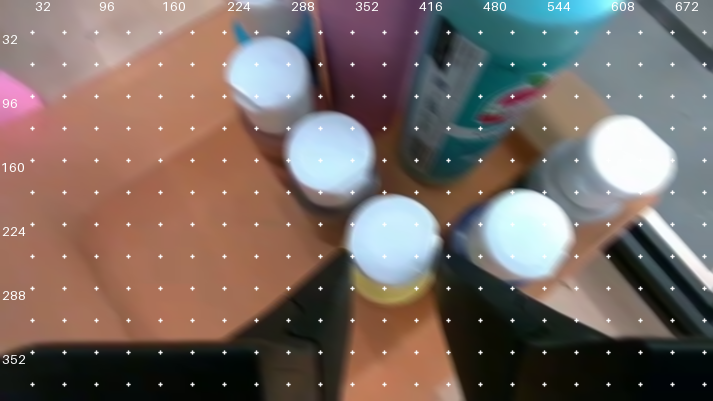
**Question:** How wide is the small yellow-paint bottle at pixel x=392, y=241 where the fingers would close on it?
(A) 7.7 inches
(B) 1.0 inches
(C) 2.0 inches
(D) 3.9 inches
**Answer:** (B)

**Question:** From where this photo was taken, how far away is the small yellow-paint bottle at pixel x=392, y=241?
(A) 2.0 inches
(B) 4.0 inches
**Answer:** (B)

